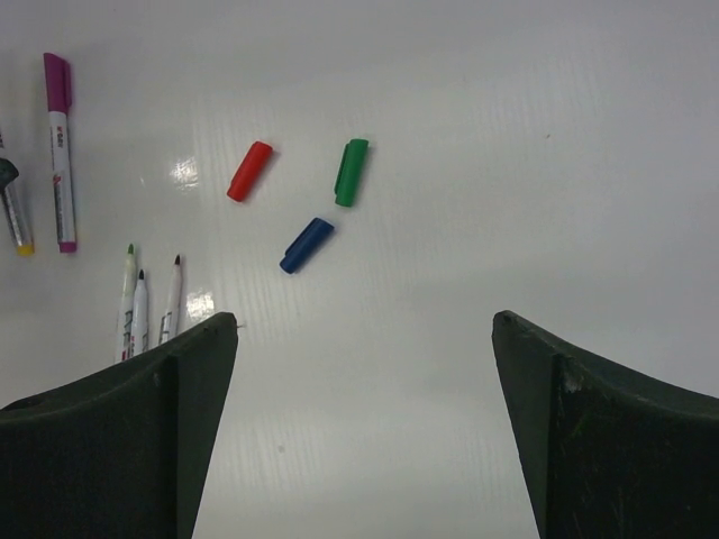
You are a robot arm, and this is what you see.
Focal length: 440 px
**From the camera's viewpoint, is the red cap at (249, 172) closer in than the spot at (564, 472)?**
No

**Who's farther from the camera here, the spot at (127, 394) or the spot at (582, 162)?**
The spot at (582, 162)

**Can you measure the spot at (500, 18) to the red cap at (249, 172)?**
About 18 centimeters

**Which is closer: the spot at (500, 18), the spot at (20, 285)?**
The spot at (500, 18)

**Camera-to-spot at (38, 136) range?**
About 32 centimeters

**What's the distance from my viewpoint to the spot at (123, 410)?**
About 8 centimeters

